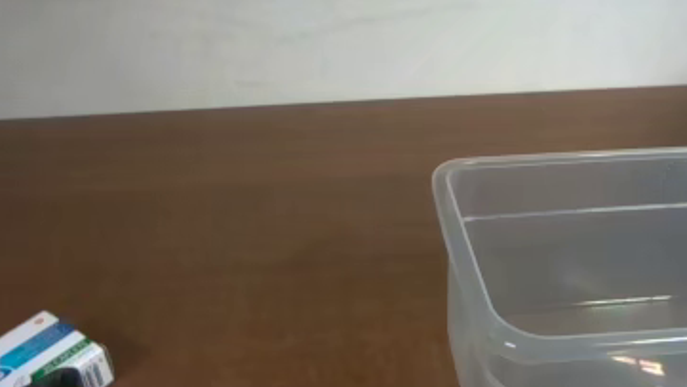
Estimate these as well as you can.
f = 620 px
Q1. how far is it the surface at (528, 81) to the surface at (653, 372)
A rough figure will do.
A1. 46 centimeters

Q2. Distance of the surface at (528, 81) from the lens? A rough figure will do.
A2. 62 centimeters

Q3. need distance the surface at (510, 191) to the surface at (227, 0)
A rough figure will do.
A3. 37 centimeters

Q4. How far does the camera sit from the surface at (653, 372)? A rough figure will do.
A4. 21 centimeters

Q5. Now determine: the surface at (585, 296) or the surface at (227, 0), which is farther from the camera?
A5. The surface at (227, 0)

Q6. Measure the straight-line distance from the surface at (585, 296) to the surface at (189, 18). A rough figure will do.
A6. 42 centimeters

